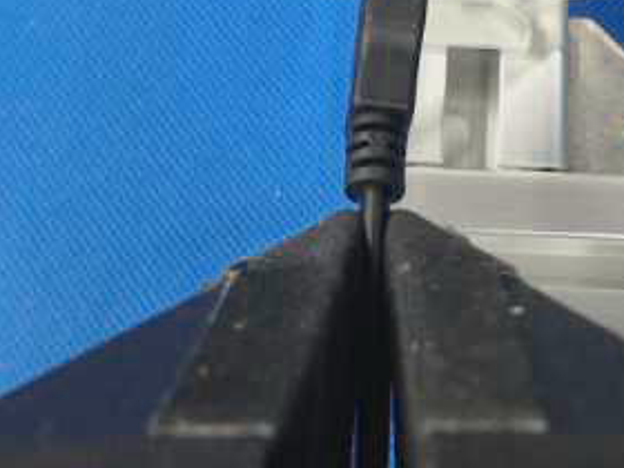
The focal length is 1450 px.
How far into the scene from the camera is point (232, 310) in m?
0.113

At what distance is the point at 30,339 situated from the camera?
9.63 inches

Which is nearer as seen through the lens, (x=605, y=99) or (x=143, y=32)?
(x=605, y=99)

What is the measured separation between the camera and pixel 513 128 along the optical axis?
0.735 ft

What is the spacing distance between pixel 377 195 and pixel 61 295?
10.4 centimetres

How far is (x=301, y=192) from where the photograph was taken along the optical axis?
0.253 m

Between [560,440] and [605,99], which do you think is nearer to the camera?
[560,440]

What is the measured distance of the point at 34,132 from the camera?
0.261m

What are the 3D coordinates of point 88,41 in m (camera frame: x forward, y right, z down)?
(0.268, -0.041, -0.035)

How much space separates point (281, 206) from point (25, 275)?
0.148 feet

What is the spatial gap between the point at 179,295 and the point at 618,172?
0.076 m

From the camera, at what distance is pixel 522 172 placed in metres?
0.220

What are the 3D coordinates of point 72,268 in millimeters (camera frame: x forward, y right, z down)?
(250, -41, 6)

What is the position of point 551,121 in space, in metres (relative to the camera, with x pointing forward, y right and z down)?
(0.224, 0.037, -0.018)

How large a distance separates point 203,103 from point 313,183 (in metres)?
0.026

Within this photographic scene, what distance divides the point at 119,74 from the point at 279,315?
16.1 centimetres

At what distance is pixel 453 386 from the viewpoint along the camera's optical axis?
0.297ft

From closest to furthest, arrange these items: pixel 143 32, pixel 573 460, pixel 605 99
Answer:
pixel 573 460 → pixel 605 99 → pixel 143 32

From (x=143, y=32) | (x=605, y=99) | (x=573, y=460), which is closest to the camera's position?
(x=573, y=460)

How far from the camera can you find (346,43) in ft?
0.868

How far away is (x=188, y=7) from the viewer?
270 mm
